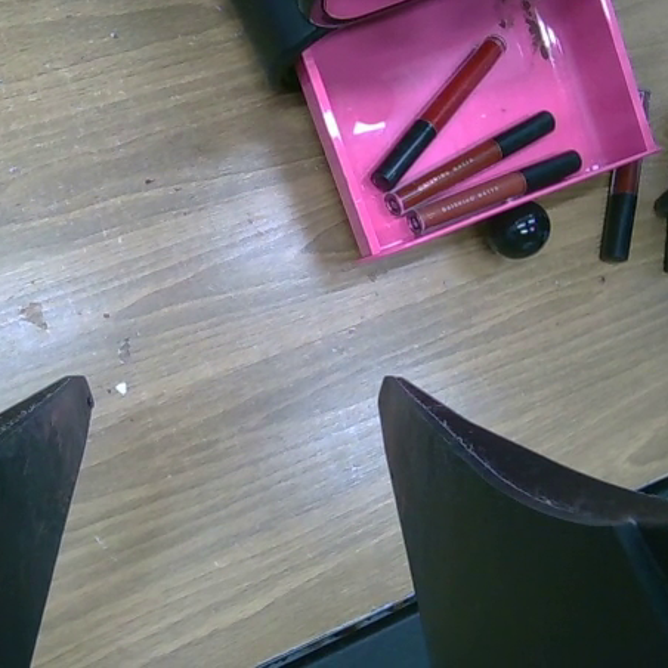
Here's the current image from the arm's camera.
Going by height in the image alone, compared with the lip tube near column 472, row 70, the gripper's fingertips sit lower.
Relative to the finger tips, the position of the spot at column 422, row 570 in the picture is lower.
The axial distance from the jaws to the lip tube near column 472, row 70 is 21.3 centimetres.
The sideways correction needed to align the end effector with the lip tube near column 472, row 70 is 11.9 centimetres right.
